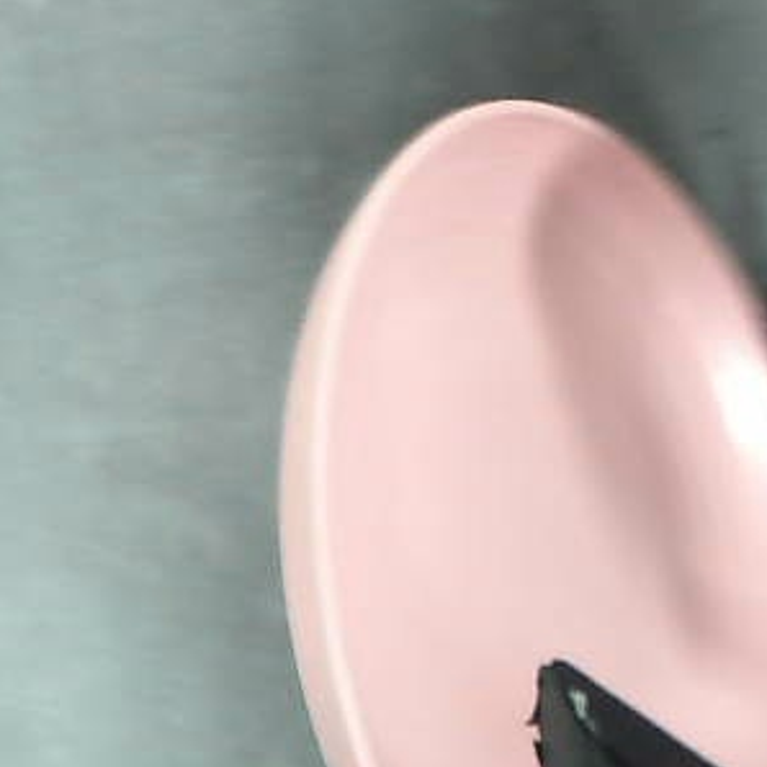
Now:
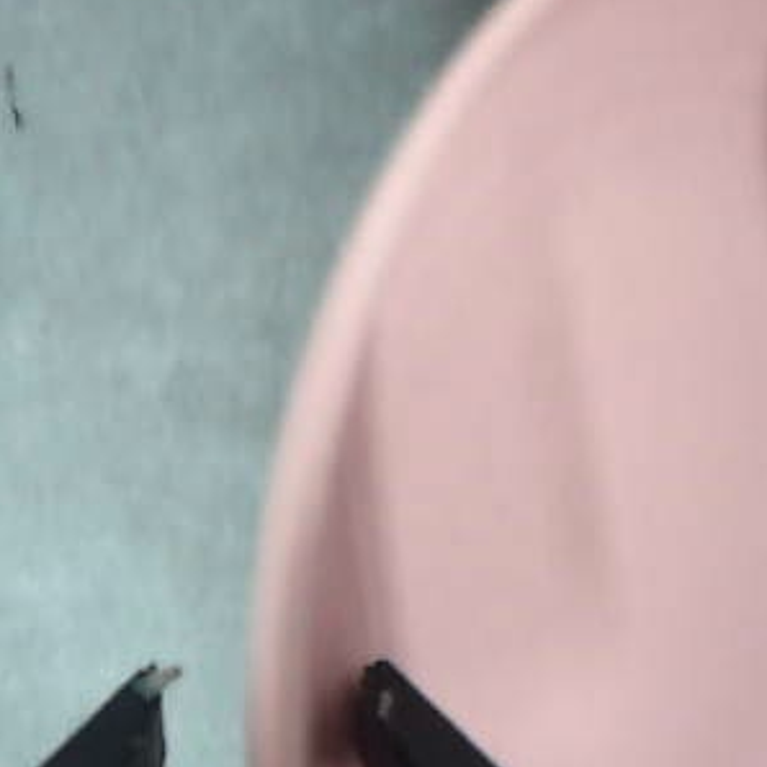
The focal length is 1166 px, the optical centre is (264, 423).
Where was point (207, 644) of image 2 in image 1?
[124, 657]
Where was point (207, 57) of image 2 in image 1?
[137, 214]
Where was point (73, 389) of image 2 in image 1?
[20, 458]
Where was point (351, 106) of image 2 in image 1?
[245, 253]
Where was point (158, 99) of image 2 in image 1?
[98, 241]
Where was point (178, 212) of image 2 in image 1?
[112, 324]
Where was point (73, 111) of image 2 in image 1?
[30, 248]
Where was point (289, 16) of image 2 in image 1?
[200, 188]
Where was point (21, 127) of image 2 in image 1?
out of view
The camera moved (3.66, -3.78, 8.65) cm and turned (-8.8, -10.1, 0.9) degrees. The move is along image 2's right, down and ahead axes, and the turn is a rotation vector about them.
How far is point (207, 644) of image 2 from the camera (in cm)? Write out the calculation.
Same point in image 1: (124, 657)
Lens distortion: small
With the camera's turn undone = (124, 657) rotated by (8.8, 10.1, -0.9) degrees = (334, 474)
Disparity in y = 474 - 644 = -170 px
Pixels from centre = 474 - 423 = 51 px
Depth = (focal length * move down - pixels from centre * move ahead) / disparity = (1166 * (-3.78) - 51 * 8.65) / (-170) = (-4407.48 - 441.15) / (-170) = -4848.63 / (-170) = 28.5 cm
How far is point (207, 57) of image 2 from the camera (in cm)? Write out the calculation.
Same point in image 1: (137, 214)
Lens distortion: small
With the camera's turn undone = (137, 214) rotated by (8.8, 10.1, -0.9) degrees = (338, 24)
Disparity in x = 338 - 207 = 131 px
Pixels from centre = 338 - 264 = 74 px
Depth = (focal length * move right - pixels from centre * move ahead) / disparity = (1166 * 3.66 - 74 * 8.65) / 131 = (4267.56 - 640.1) / 131 = 3627.46 / 131 = 27.7 cm
